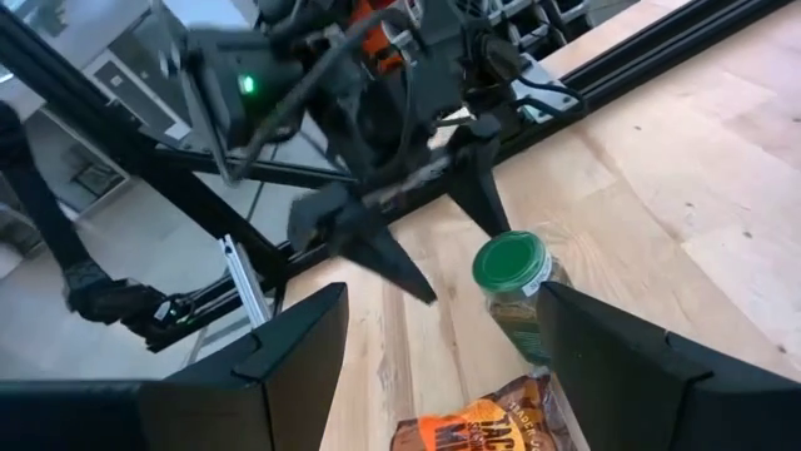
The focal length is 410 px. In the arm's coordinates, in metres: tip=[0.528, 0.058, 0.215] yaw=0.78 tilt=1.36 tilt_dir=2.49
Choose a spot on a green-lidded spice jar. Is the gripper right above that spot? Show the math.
Green-lidded spice jar: at (516, 263)
Where the gripper would land: below the picture
Offset right in the picture ≈ 0.007 m
Offset up in the picture ≈ 0.098 m
Picture right, in the arm's axes = (cos(yaw), sin(yaw)) = (cos(0.78), sin(0.78)) = (0.711, 0.703)
Picture up, in the arm's axes = (-sin(yaw), cos(yaw)) = (-0.703, 0.711)
Move = offset right × picture right + offset up × picture up = 0.007 × (0.711, 0.703) + 0.098 × (-0.703, 0.711) = (-0.064, 0.075) m
New position = tip + move = (0.528, 0.058) + (-0.064, 0.075) = (0.464, 0.133) m
Distance to move = √((-0.064)² + 0.075²) = 0.099 m
Lined up (within 0.02 m)? 0.099 ≥ 0.02, so no
